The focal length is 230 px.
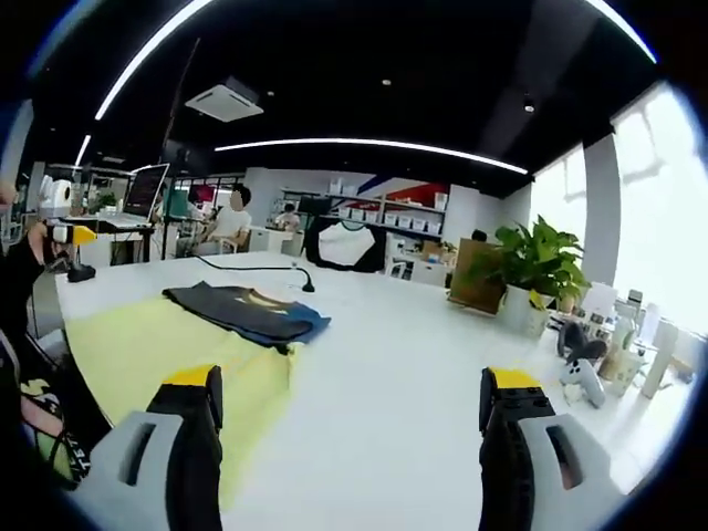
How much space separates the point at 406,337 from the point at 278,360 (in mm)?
267

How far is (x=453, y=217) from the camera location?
4.80 metres

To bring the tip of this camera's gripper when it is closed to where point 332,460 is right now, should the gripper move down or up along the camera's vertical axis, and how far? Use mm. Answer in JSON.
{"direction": "down", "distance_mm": 113}

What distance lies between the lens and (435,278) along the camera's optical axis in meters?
2.87

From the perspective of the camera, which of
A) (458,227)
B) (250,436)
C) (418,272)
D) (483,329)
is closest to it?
(250,436)

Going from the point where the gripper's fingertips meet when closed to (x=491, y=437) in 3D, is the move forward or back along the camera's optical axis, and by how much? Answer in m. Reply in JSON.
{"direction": "back", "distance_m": 0.074}

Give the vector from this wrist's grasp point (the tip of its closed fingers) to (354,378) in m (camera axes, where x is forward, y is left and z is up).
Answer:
(0.159, 0.007, -0.098)

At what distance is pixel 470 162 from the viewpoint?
396.4 centimetres

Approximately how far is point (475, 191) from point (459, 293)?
491.3 cm

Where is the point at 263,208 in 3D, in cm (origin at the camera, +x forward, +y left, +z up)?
(588.6, 237.8, 151.9)

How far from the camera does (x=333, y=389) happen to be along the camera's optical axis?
0.26 m

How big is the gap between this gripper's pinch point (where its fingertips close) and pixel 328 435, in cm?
12.4

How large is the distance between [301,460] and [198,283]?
0.49 meters

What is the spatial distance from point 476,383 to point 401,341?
0.17 m

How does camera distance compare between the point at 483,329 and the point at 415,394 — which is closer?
the point at 415,394

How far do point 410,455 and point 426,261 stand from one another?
301.9 cm

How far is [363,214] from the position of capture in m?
5.34

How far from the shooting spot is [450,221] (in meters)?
4.79

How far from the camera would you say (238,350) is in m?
0.28

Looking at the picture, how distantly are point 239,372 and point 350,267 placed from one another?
984 mm

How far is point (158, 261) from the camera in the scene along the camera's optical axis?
60.5 cm

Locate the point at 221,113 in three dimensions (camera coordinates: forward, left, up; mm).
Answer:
(2598, 1984, 2313)

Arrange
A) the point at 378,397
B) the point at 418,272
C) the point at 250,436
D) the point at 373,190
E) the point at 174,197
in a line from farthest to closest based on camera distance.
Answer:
the point at 373,190 → the point at 418,272 → the point at 174,197 → the point at 378,397 → the point at 250,436

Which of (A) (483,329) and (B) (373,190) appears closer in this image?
(A) (483,329)

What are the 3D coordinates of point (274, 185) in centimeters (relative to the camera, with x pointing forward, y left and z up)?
(587.7, 209.5, 216.6)

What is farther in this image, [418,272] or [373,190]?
[373,190]

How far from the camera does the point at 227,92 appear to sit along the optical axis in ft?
6.67
